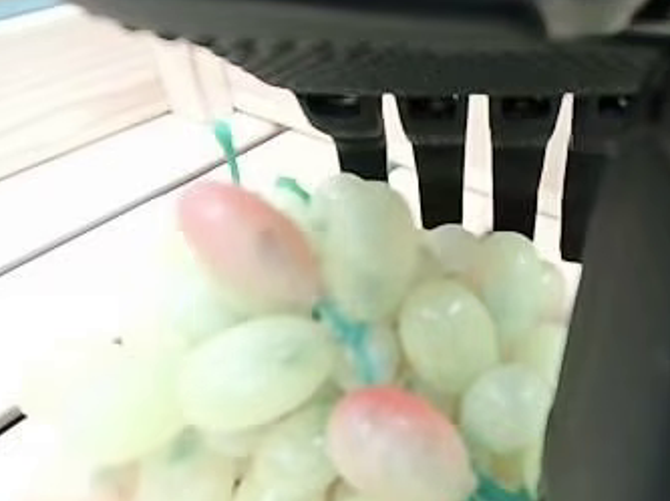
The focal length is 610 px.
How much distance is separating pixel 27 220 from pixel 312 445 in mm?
203

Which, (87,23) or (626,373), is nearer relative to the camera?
(626,373)

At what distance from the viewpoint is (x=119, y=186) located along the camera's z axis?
0.302 m

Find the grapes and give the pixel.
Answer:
[343,425]

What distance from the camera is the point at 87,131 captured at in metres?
0.336

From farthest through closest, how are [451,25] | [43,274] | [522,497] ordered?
[43,274], [522,497], [451,25]

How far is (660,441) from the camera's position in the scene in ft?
0.186

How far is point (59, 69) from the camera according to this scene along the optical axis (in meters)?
0.321

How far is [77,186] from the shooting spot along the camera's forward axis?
1.000ft

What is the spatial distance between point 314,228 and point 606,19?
8.3cm

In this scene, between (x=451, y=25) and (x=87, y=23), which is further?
(x=87, y=23)

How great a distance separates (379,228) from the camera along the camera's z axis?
0.416 ft

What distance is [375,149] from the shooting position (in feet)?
0.445

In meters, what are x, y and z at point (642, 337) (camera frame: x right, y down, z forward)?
(0.032, 0.009, 0.059)

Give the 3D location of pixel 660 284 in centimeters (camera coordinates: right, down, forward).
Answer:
(3.3, 0.3, 5.7)

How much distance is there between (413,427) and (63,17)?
0.285 m

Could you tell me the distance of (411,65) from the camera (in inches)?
2.86

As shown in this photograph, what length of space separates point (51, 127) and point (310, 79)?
274mm
